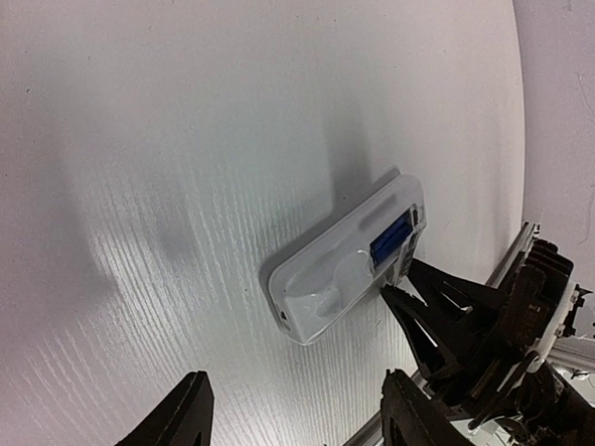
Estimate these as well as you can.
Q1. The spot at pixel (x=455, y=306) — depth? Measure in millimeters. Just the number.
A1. 232

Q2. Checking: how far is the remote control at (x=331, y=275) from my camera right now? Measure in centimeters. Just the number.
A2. 17.1

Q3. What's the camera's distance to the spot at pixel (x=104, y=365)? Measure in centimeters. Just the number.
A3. 11.9

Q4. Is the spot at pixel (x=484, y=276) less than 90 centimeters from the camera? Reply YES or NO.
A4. YES

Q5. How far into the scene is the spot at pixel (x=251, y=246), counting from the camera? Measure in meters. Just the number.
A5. 0.161

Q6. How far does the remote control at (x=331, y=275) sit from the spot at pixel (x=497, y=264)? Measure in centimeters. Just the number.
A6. 43.5

